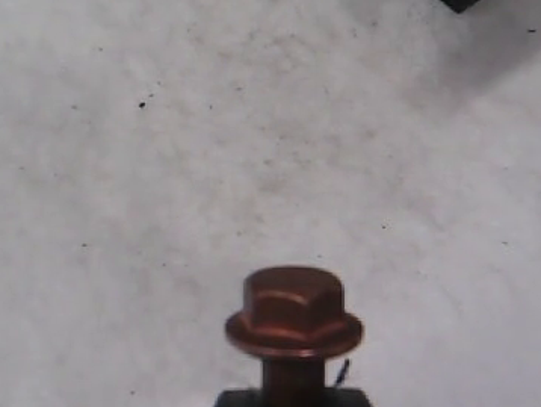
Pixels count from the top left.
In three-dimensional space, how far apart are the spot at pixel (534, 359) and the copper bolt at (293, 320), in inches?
8.9

